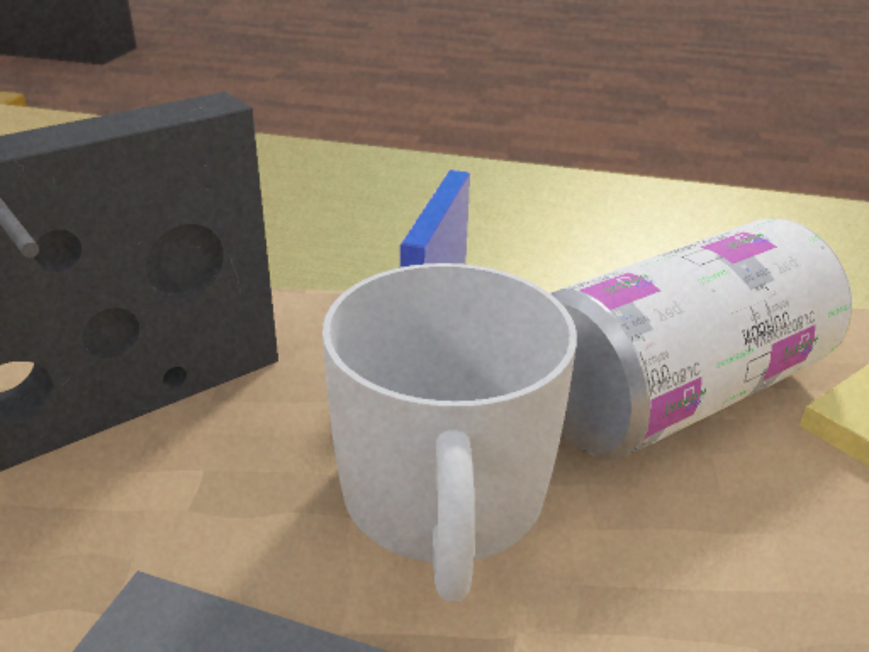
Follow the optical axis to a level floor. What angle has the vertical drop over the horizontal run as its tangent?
34°.
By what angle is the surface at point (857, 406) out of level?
0°.
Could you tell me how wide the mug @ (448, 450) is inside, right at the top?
7.7 centimetres.
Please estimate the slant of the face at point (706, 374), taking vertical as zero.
17°.
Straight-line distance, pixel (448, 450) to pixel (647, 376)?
8.6 centimetres.
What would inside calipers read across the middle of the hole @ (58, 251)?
1.6 centimetres.
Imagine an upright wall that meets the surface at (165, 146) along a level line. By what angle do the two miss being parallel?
0°.
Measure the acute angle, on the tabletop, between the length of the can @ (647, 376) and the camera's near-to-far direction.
56°.
